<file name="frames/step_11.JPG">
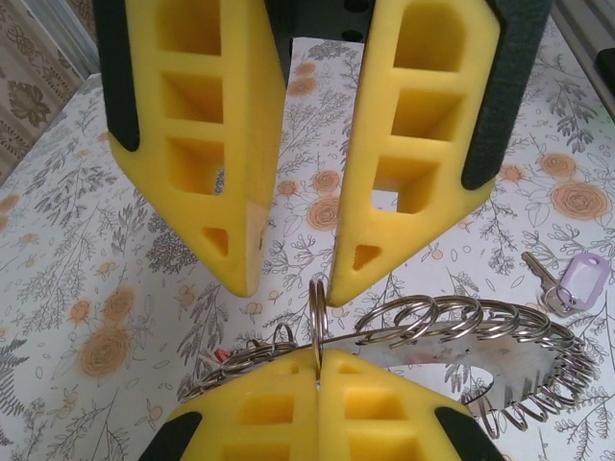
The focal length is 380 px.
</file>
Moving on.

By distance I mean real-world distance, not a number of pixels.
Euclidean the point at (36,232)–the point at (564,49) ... 622mm
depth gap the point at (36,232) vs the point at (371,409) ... 344mm
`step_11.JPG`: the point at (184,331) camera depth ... 300mm
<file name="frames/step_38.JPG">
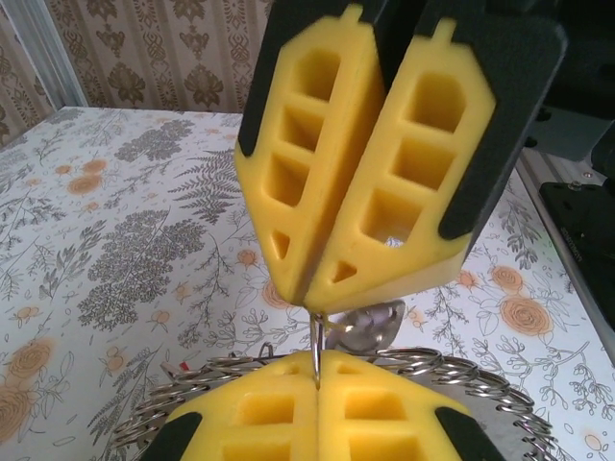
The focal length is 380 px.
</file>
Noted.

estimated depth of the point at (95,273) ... 350mm
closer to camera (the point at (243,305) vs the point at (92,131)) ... the point at (243,305)
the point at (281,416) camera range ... 73mm
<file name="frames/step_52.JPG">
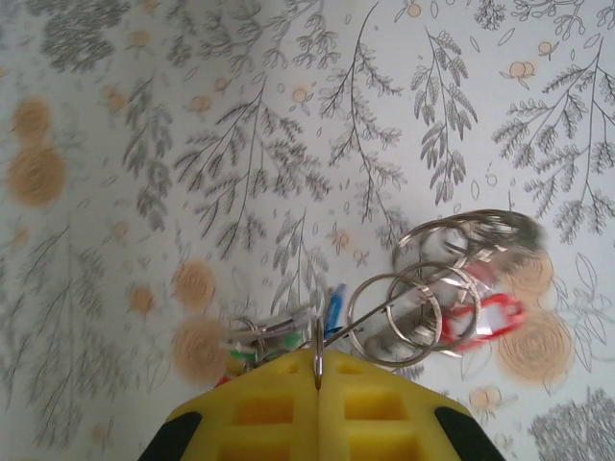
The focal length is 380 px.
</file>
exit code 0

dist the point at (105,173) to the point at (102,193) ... 14mm
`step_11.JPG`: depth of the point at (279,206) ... 360mm
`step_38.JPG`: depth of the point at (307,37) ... 80mm
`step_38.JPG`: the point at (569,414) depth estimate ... 249mm
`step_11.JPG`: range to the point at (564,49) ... 408mm
